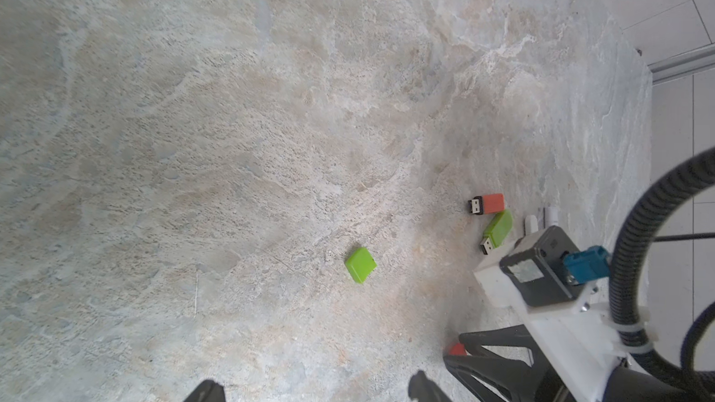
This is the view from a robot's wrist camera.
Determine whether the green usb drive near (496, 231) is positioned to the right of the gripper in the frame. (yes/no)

yes

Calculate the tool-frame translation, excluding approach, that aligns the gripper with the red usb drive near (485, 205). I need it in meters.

Aligning the claw with the red usb drive near (485, 205) in the gripper's own frame takes 0.157 m to the right and 0.032 m down.

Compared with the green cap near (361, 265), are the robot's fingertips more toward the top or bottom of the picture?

The robot's fingertips are nearer the bottom of the picture than the green cap near (361, 265).

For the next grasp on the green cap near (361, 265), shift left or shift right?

My answer: right.

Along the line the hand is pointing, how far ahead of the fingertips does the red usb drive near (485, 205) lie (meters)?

0.199 m.

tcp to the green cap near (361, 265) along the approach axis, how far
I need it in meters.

0.109 m ahead.

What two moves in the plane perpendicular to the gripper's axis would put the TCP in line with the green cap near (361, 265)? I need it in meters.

The sideways and vertical offset from the gripper's axis to the green cap near (361, 265) is 0.028 m to the right and 0.033 m down.

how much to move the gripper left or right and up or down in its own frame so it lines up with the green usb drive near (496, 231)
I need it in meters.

It's 0.172 m to the right and 0.057 m down in the gripper's frame.

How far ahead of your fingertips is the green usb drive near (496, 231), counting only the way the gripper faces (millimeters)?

Approx. 195 mm.

